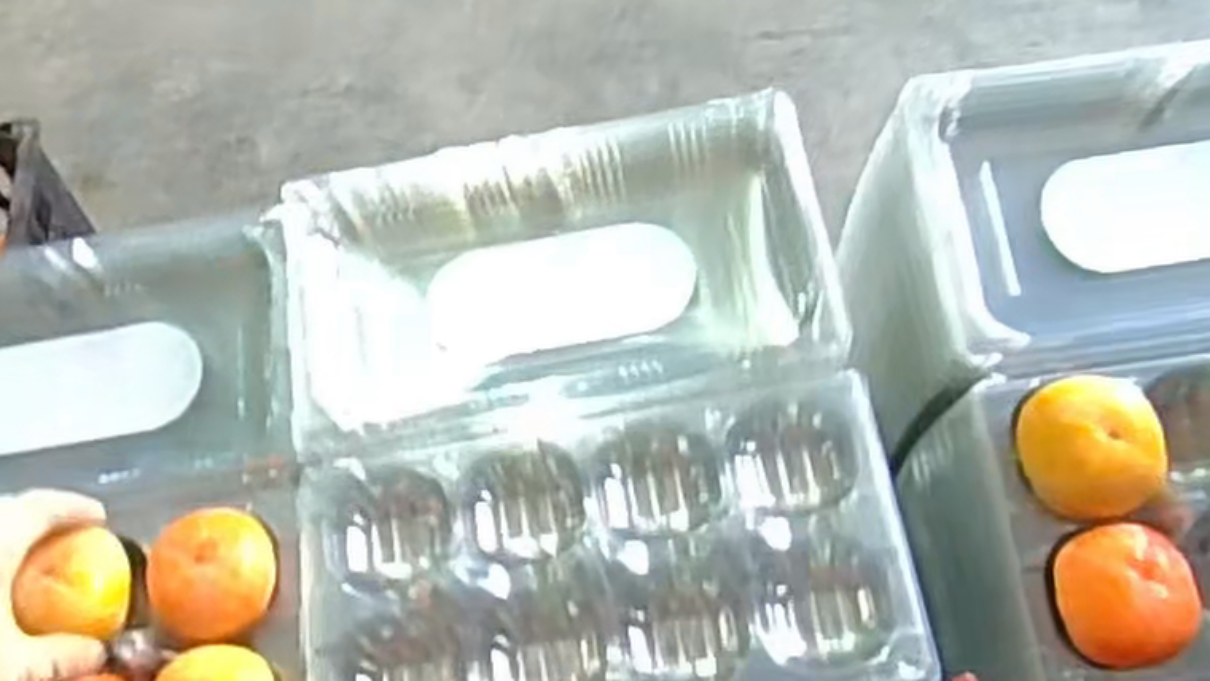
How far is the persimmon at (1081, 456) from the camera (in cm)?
49.5
